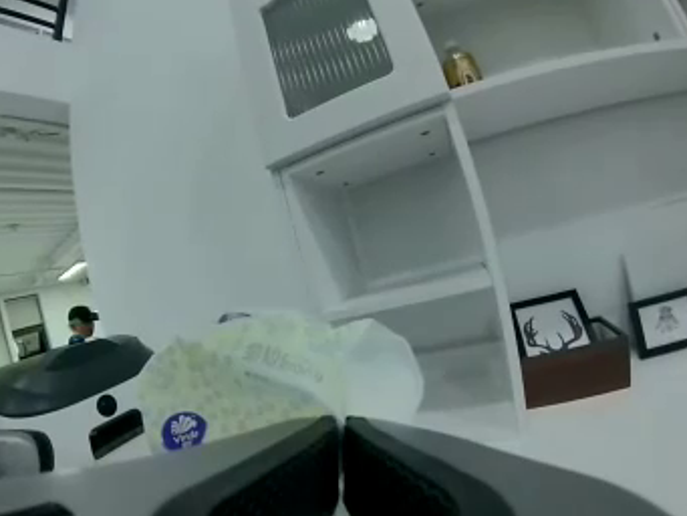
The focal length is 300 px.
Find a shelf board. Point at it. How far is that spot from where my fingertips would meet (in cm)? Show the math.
Where the fingertips would meet: at (328, 415), depth ≈ 10.7 cm
Shelf board: at (474, 279), depth ≈ 40.6 cm
Forward = object depth - fingertip depth = 40.6 - 10.7 = 29.9 cm
Right of the fingertips ≈ 18.5 cm
Down from the fingertips ≈ -4.4 cm
Total distance = sqrt(forward^2 + right^2 + down^2) = sqrt(29.9^2 + 18.5^2 + (-4.4)^2) = 35.4 cm
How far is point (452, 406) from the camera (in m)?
0.534
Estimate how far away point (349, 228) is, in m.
0.675
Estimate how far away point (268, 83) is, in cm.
45.3
